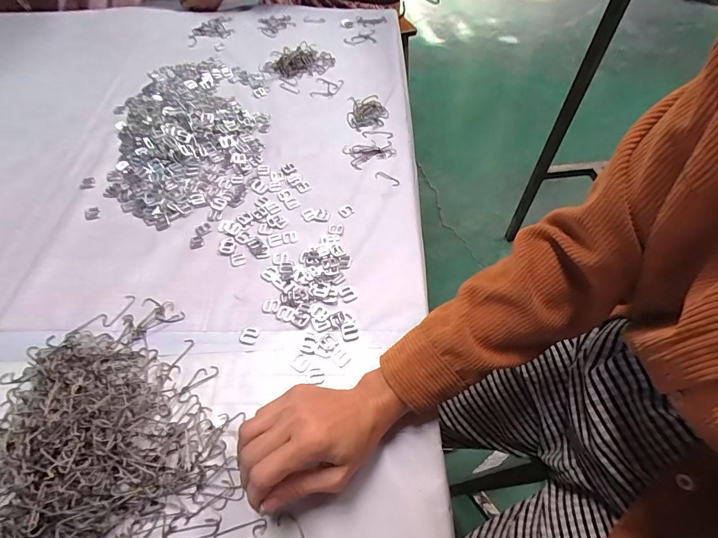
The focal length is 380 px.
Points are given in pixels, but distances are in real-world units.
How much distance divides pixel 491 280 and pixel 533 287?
0.036m

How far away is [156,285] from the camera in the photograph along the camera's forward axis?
0.446 m

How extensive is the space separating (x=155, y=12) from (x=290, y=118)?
42.1 centimetres

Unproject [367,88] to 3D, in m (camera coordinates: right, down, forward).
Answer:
(0.018, -0.308, 0.663)

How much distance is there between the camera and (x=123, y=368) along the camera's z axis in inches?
15.25

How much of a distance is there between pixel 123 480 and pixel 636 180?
1.494ft

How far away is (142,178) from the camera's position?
544 millimetres

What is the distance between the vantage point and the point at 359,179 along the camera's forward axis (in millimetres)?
538

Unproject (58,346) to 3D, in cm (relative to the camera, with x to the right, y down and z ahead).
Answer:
(-30.3, 8.0, 40.6)

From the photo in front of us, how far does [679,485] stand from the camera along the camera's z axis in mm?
273

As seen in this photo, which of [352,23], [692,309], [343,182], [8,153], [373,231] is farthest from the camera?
[352,23]

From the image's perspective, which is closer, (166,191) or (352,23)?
(166,191)

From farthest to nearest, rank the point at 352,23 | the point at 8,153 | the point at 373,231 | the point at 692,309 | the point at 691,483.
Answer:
the point at 352,23
the point at 8,153
the point at 373,231
the point at 691,483
the point at 692,309

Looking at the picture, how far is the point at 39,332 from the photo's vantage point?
419 millimetres

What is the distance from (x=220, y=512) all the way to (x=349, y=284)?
0.243 m

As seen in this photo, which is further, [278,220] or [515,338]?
[278,220]

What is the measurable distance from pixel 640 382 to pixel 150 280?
0.518 metres

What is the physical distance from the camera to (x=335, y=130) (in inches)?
23.70

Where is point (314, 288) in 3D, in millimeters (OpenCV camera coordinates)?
(-48, 22, 428)

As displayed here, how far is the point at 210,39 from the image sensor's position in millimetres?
772

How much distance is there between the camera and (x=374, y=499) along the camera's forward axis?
0.309 m

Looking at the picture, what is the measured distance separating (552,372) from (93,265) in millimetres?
548
